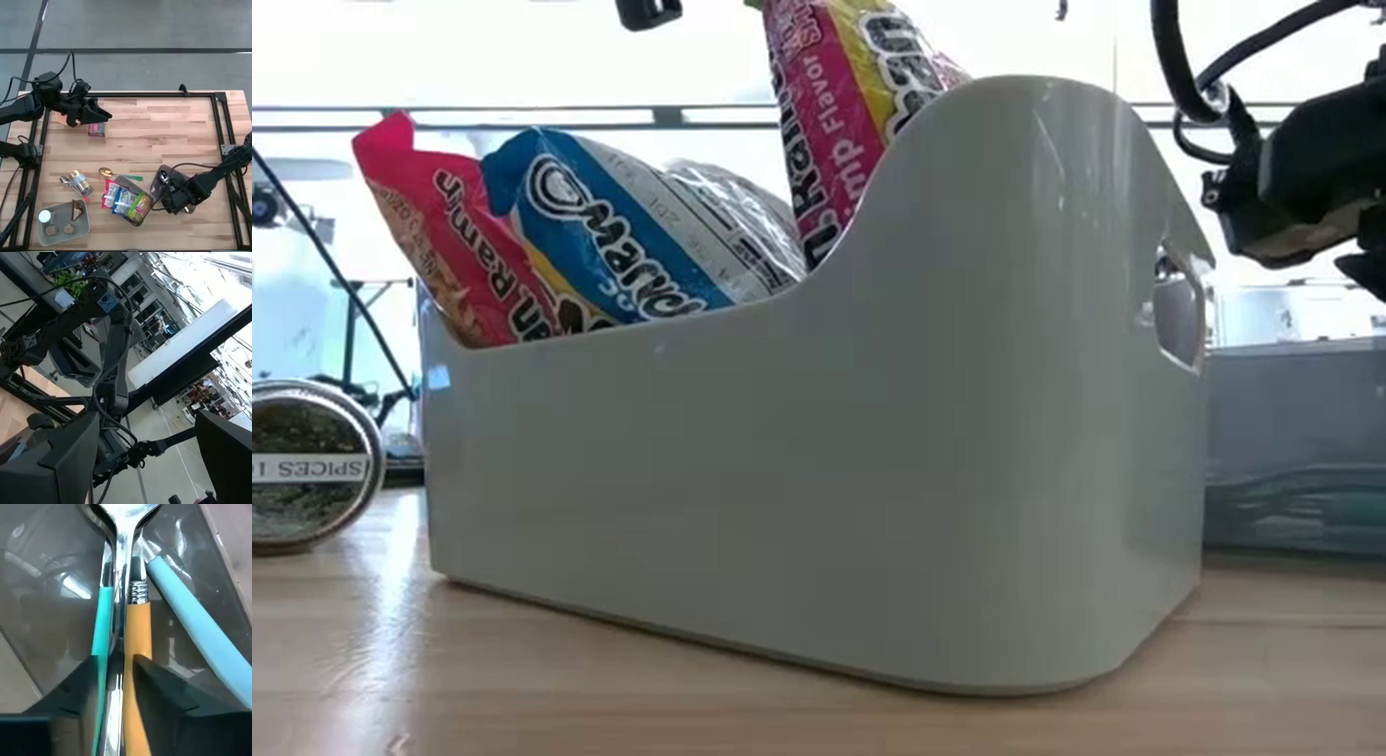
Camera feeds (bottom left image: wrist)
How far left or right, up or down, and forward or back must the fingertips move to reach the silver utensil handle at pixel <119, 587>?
Left 0.001 meters, then up 0.037 meters, then forward 0.004 meters.
